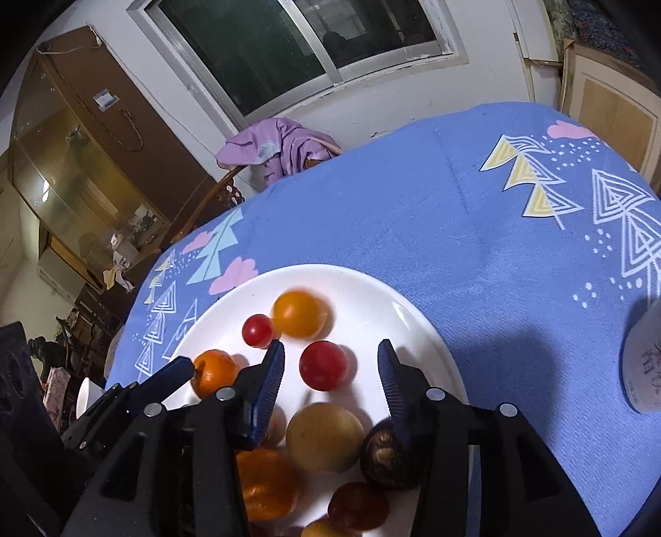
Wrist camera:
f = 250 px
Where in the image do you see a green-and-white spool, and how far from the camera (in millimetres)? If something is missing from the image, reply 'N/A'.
N/A

Distance from camera: which is greater, the surface at (254, 466) or the surface at (403, 402)?
The surface at (254, 466)

Does the photo show a blurred orange fruit? True or false?
True

